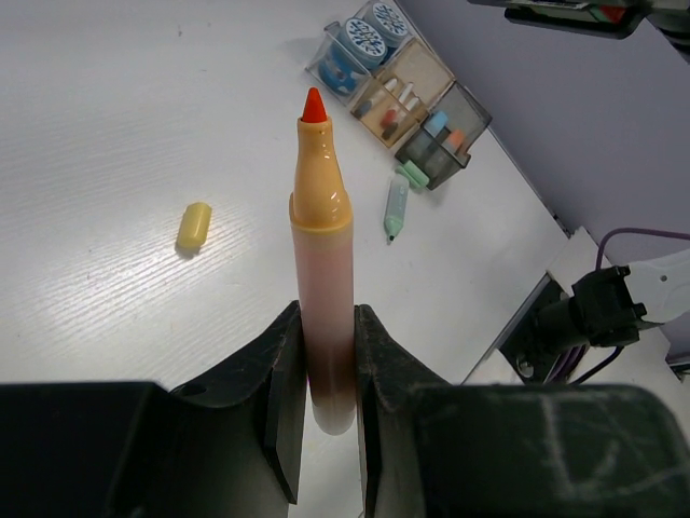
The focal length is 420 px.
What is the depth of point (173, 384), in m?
0.32
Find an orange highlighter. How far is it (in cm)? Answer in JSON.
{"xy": [319, 200], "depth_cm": 8.8}
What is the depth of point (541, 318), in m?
0.57
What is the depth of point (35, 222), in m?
0.32
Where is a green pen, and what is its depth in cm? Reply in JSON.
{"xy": [394, 220], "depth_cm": 51.0}
